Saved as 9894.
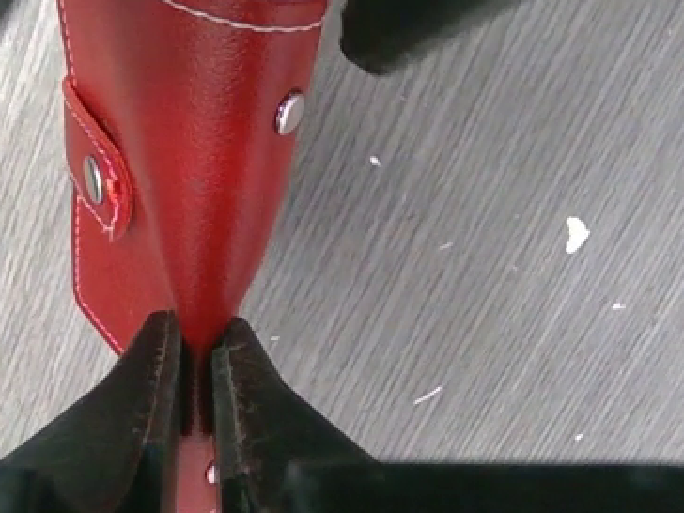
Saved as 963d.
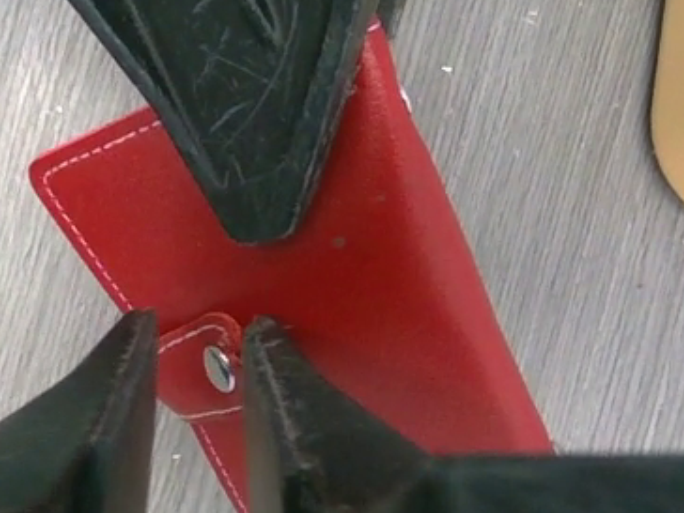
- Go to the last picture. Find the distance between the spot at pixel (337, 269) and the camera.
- ~14.1 cm
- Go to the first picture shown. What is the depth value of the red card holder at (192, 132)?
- ~11.0 cm
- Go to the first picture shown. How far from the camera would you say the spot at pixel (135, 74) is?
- ~11.3 cm
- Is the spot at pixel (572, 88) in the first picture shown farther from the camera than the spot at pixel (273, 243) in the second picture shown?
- Yes
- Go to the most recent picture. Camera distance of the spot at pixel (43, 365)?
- ~24.3 cm
